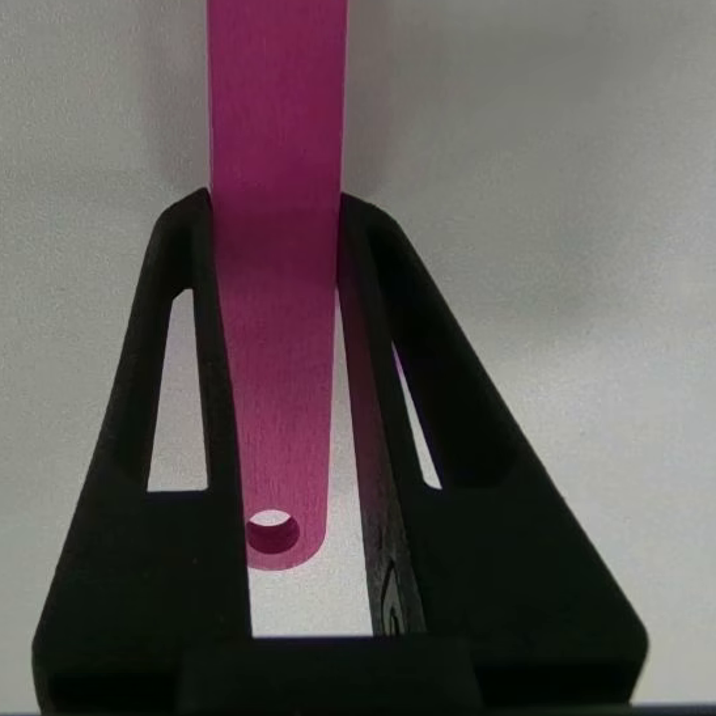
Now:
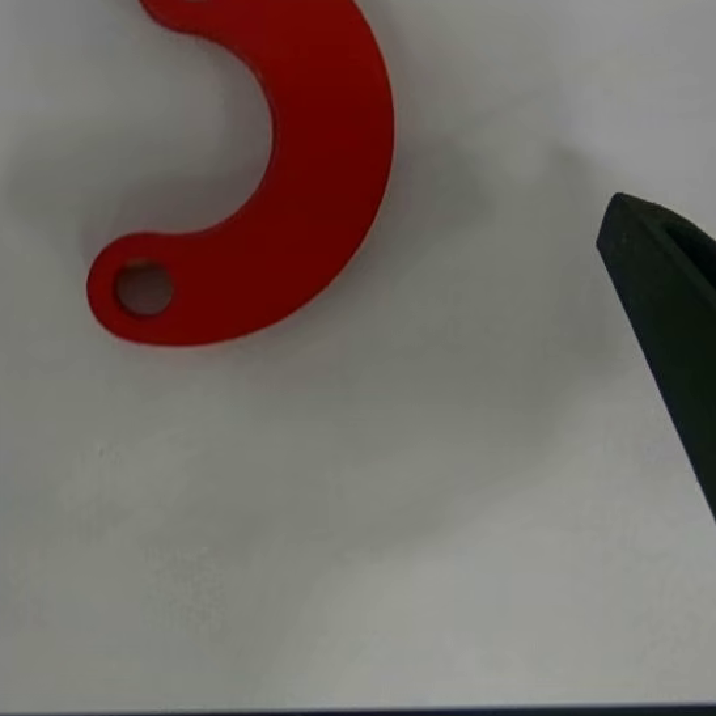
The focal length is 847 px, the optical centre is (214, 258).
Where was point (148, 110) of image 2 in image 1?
out of view
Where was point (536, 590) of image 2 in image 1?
out of view
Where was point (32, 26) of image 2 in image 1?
out of view
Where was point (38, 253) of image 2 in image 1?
out of view
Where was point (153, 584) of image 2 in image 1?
out of view
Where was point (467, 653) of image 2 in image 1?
out of view
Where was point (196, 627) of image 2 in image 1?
out of view
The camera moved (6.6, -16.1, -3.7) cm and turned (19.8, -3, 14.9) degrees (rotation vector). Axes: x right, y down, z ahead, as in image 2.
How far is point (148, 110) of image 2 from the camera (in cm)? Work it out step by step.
In image 1: out of view, so can't triangulate
Estimated depth: about 14.1 cm
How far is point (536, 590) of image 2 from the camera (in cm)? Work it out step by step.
In image 1: out of view, so can't triangulate
Estimated depth: about 14.7 cm
